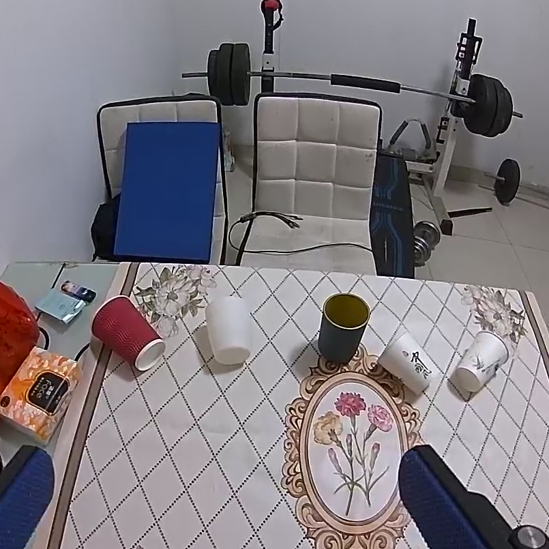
Suppose the red paper cup at 121,327 leans over sideways onto the white cup at 227,314. Which side of the red paper cup at 121,327 should be propped, right or left, camera's view?
Right.
Which side of the white cup at 227,314, right or left in the camera view, faces away from the red paper cup at 121,327?
Right.
